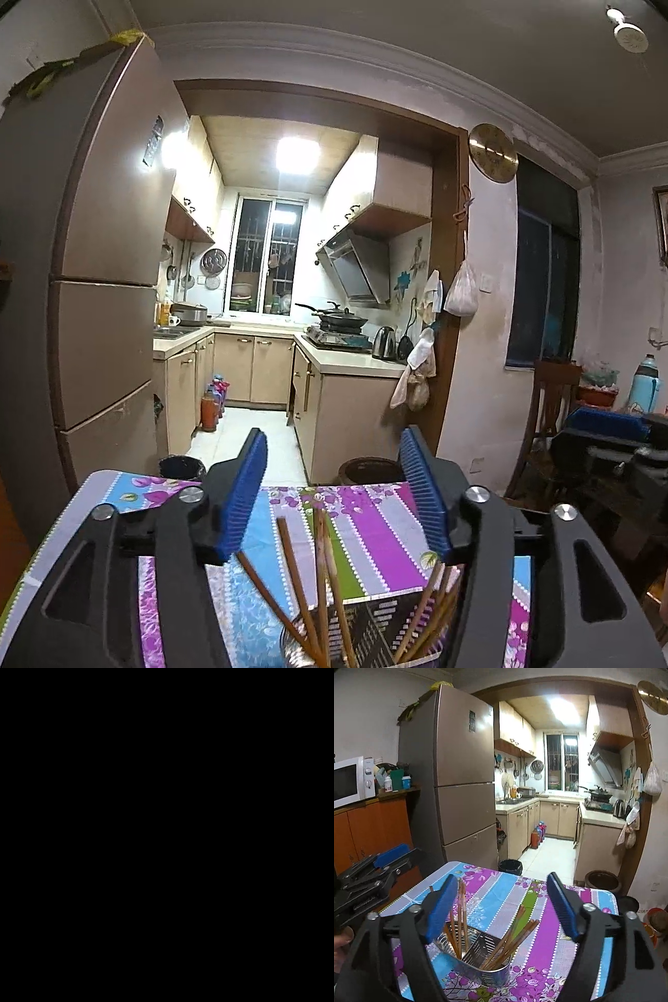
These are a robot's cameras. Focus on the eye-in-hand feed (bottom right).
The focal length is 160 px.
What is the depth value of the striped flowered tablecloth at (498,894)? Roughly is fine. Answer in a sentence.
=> In this image, the depth of the striped flowered tablecloth at (498,894) is roughly 534mm.
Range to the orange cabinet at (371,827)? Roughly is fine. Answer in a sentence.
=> The camera sees the orange cabinet at (371,827) at a depth of 659mm.
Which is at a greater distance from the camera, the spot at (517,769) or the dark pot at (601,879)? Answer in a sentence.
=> Between the spot at (517,769) and the dark pot at (601,879), the object deeper in the scene is the spot at (517,769).
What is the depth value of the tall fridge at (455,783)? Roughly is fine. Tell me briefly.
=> The tall fridge at (455,783) is at a depth of 882mm.
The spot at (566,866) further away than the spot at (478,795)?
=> yes
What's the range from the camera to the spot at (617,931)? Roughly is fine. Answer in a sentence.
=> Judging by eye, the spot at (617,931) is 60mm from the camera.
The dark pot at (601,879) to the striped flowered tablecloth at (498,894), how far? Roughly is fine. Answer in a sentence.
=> The direct distance between the dark pot at (601,879) and the striped flowered tablecloth at (498,894) works out to 1291mm.
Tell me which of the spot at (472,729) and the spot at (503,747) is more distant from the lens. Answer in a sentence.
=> As for the spot at (472,729) and the spot at (503,747), the farther away is the spot at (503,747).
